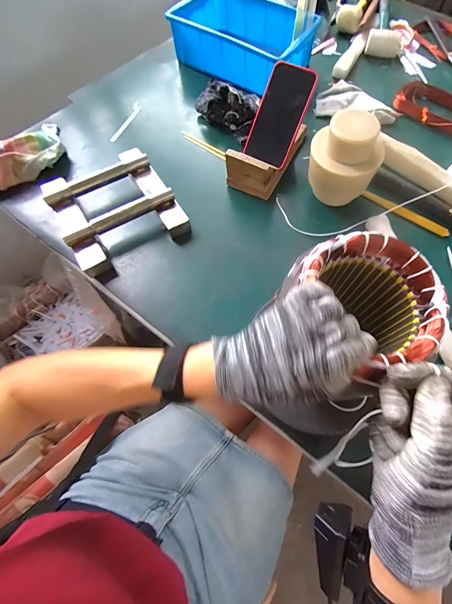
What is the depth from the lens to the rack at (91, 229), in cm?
46.8
